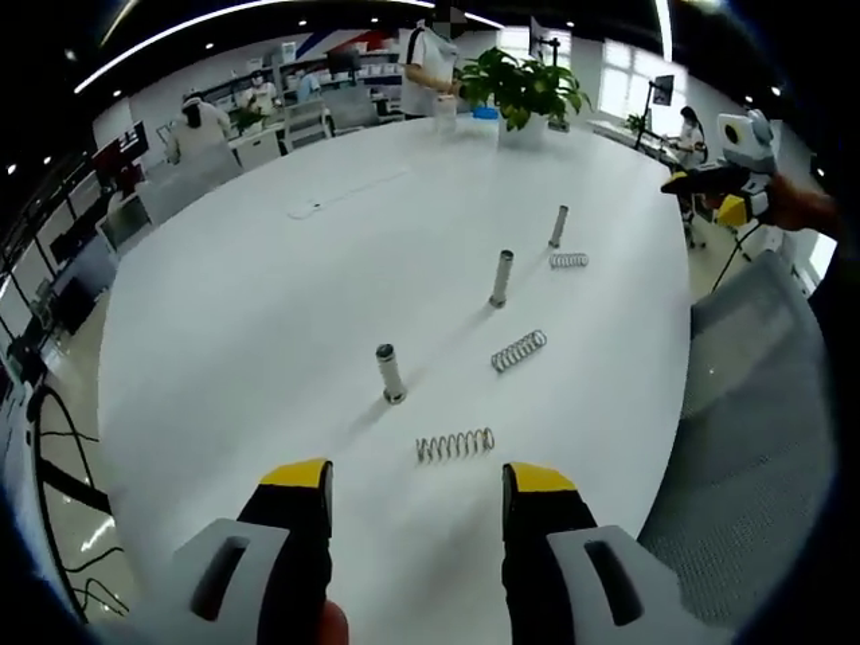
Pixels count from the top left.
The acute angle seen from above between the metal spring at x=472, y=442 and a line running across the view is 9 degrees.
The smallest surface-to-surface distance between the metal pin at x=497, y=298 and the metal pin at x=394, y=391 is 11.9cm.
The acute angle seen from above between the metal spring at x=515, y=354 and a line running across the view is 31 degrees.
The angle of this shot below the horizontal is 49 degrees.
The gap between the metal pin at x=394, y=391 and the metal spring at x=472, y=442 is 3.3cm.
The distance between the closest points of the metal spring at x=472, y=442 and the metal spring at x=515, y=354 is 4.9cm.
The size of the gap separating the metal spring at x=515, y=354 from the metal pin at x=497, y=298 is 4.2cm.
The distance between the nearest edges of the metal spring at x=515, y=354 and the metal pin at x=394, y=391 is 7.2cm.
